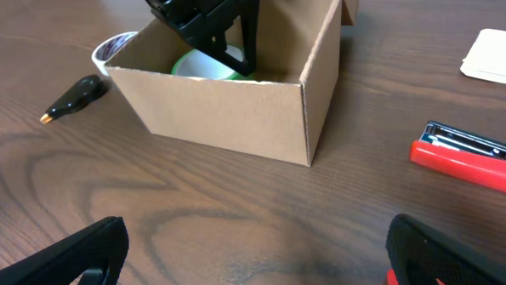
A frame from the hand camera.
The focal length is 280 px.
If the gripper moved a little to the right in this view, would it get closer to the red stapler? -> yes
To back away from the red stapler, should the gripper move toward the left or right side of the image? -> left
